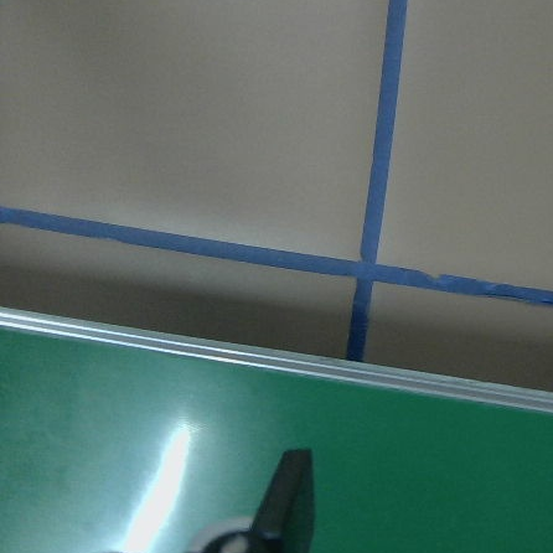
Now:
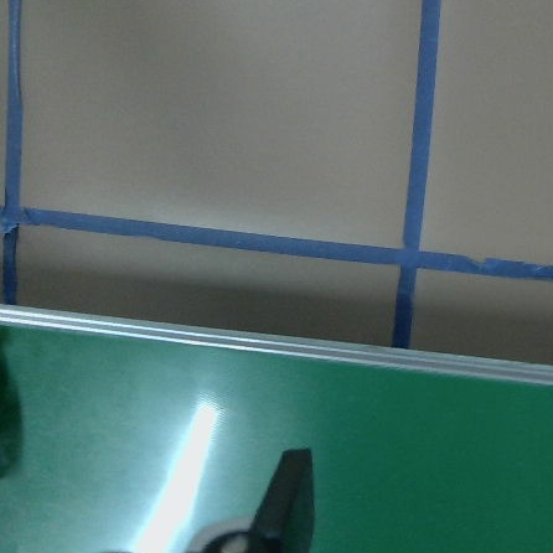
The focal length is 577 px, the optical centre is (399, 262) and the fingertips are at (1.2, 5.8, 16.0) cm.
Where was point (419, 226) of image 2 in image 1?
[377, 240]
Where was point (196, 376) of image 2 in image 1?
[174, 384]
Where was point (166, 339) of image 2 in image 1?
[141, 346]
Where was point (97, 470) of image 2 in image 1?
[76, 473]
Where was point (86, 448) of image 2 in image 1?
[62, 450]
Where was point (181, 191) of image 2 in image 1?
[145, 196]
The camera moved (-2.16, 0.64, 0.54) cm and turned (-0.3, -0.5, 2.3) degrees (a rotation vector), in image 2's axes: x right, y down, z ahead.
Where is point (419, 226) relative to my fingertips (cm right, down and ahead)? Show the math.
Same point in image 1: (377, 240)
Lens distortion: small
Corrected for the turn = (377, 240) rotated by (0.3, 0.5, -2.3) degrees = (381, 238)
Shift in x = 381 - 419 = -38 px
Pixels from centre = 381 - 399 = -18 px
Depth = (focal length * move right - pixels from centre * move ahead) / shift = (577 * (-2.16) - (-18) * 0.54) / (-38) = (-1246.32 - (-9.72)) / (-38) = -1236.6 / (-38) = 32.5 cm
Right of the camera = (x - centre x) * depth / focal length = (419 - 399) * 32.5 / 577 = 1.1 cm
Down from the camera = (y - centre y) * depth / focal length = (226 - 262) * 32.5 / 577 = -2.0 cm
From the fingertips = (right, down, depth) - fingertips = (1.1, -2.0, 32.5) - (1.2, 5.8, 16.0) = (-0.1, -7.8, 16.5) cm
Between the fingers? no
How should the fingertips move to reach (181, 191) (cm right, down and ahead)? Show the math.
Same point in image 1: (145, 196)
Lens distortion: small
Corrected for the turn = (145, 196) rotated by (0.3, 0.5, -2.3) degrees = (148, 203)
Shift in x = 148 - 181 = -33 px
Pixels from centre = 148 - 399 = -251 px
Depth = (focal length * move right - pixels from centre * move ahead) / shift = (577 * (-2.16) - (-251) * 0.54) / (-33) = (-1246.32 - (-135.54)) / (-33) = -1110.78 / (-33) = 33.7 cm
Right of the camera = (x - centre x) * depth / focal length = (181 - 399) * 33.7 / 577 = -12.7 cm
Down from the camera = (y - centre y) * depth / focal length = (191 - 262) * 33.7 / 577 = -4.1 cm
From the fingertips = (right, down, depth) - fingertips = (-12.7, -4.1, 33.7) - (1.2, 5.8, 16.0) = (-13.9, -9.9, 17.7) cm
Between the fingers? no
